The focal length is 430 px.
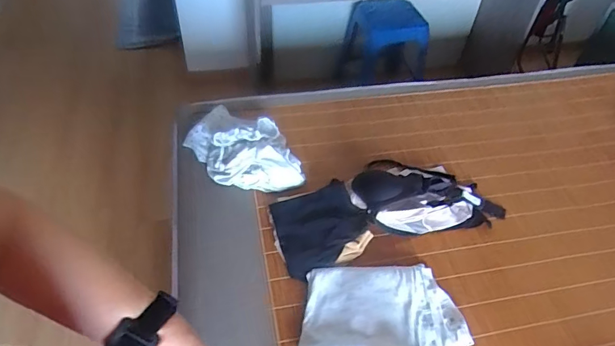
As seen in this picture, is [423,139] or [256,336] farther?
[423,139]

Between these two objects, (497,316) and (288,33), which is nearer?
(497,316)

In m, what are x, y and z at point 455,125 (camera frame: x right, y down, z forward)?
(0.409, -0.132, 1.199)

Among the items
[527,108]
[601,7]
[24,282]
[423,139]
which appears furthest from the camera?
[601,7]

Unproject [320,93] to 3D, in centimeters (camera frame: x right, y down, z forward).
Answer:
(3.7, -23.1, 126.1)

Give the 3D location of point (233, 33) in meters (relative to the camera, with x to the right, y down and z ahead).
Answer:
(-0.312, -0.588, 1.833)

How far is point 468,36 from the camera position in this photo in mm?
2166

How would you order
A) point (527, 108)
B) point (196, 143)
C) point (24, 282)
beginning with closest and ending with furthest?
1. point (24, 282)
2. point (196, 143)
3. point (527, 108)

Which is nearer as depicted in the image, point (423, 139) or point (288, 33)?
point (423, 139)

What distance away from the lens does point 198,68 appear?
2.174 metres

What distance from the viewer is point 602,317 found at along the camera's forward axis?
846 millimetres

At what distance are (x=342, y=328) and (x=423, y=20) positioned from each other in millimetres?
1474

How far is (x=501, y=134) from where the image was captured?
120.2cm

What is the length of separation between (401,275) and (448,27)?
5.227 ft

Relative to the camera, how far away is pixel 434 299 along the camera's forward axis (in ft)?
2.708

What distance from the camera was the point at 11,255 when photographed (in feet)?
1.099

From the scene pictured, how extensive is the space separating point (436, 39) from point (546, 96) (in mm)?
915

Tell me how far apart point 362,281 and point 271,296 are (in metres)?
0.178

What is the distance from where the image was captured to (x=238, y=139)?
100.3cm

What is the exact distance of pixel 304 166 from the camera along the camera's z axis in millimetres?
1083

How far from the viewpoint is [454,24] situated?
2.055 metres

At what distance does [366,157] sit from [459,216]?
0.902 ft

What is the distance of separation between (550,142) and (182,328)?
1161mm
